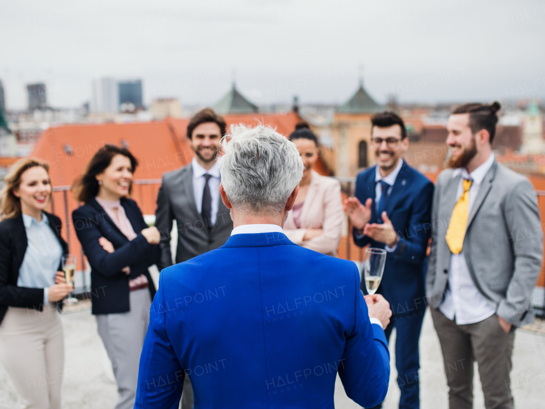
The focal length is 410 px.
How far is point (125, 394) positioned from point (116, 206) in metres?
1.09

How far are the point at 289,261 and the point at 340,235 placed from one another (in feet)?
6.07

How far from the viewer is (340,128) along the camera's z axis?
49.1 m

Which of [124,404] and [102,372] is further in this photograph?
[102,372]

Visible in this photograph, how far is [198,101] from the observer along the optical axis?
176 ft

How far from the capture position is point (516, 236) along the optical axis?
2.09m

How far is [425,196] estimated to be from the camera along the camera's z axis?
255 centimetres

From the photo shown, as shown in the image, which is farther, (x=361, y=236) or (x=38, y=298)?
(x=361, y=236)

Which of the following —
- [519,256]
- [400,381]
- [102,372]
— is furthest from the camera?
[102,372]

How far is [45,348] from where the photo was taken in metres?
2.26

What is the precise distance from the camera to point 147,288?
97.8 inches

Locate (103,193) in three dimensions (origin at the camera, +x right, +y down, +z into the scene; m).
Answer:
(-1.05, -0.07, 2.52)

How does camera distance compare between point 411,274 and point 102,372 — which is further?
point 102,372

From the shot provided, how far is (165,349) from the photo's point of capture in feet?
3.39

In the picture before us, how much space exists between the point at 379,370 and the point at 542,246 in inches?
58.0

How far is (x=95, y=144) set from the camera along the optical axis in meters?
33.7

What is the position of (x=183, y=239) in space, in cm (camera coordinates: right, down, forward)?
(-58, 23, 267)

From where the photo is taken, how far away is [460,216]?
7.55 ft

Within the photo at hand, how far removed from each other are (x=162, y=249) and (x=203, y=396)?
1692mm

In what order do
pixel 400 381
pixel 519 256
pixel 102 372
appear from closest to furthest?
pixel 519 256, pixel 400 381, pixel 102 372

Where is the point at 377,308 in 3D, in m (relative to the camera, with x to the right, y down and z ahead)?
(0.35, 0.34, 1.36)

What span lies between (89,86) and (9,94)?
14.3 metres

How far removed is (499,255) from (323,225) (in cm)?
104
